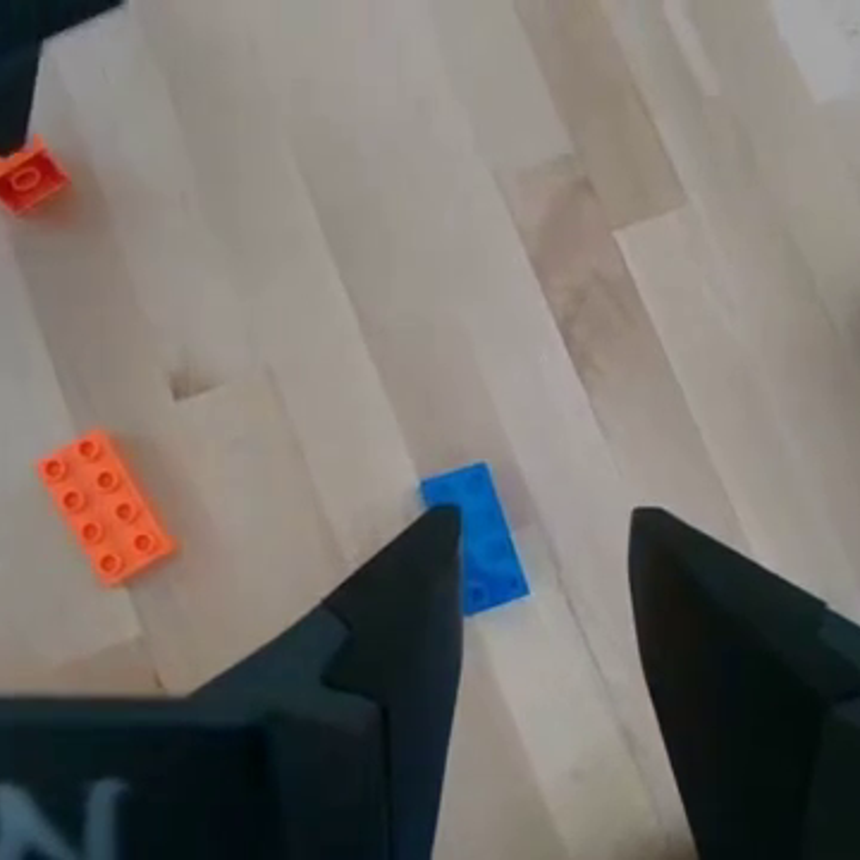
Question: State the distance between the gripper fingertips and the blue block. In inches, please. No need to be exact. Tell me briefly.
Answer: About 10 in.

